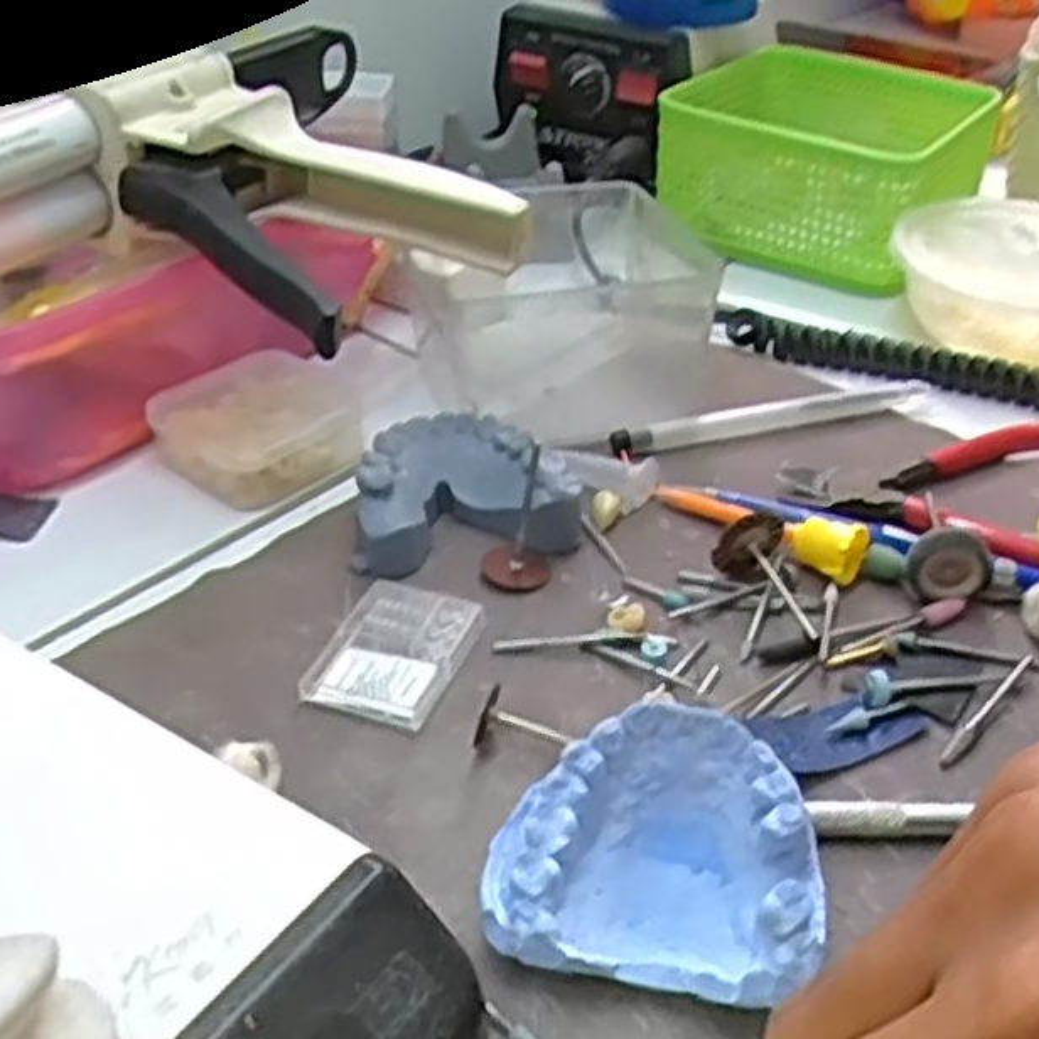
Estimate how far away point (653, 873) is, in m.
0.236
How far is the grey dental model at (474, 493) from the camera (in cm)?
37.1
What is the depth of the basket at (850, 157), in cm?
57.7
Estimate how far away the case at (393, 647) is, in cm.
32.3
